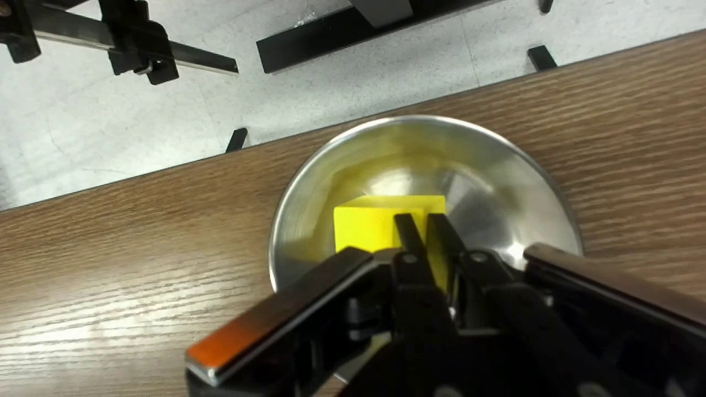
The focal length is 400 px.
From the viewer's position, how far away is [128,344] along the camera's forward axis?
260 mm

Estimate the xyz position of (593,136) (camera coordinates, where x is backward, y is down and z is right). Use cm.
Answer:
(-17.4, -2.7, 10.4)

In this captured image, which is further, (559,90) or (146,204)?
(146,204)

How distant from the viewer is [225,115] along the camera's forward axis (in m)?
0.970

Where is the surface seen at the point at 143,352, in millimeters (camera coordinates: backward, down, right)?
(-258, 98, -133)

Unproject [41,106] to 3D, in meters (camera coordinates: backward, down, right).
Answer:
(-1.090, -0.248, -0.835)

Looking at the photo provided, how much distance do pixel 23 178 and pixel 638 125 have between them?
1.444m

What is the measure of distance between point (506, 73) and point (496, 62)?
30mm

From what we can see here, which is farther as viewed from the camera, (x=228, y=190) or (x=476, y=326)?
(x=228, y=190)

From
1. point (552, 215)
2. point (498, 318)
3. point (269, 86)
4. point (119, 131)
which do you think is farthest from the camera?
point (119, 131)

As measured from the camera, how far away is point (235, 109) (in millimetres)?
962

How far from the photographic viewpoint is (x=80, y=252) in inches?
10.01

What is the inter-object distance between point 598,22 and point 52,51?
4.188 feet

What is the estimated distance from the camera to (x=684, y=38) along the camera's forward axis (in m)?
0.160

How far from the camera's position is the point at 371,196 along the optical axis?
201 millimetres

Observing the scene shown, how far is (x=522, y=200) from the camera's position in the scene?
0.177m

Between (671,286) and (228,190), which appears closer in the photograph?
(671,286)

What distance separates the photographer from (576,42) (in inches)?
31.12

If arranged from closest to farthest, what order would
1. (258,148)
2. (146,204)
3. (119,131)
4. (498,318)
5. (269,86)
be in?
(498,318)
(258,148)
(146,204)
(269,86)
(119,131)

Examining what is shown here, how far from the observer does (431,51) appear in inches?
33.35

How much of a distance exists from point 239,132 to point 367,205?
834mm

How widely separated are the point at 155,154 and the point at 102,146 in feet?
0.526

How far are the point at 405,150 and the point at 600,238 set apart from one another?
0.314ft
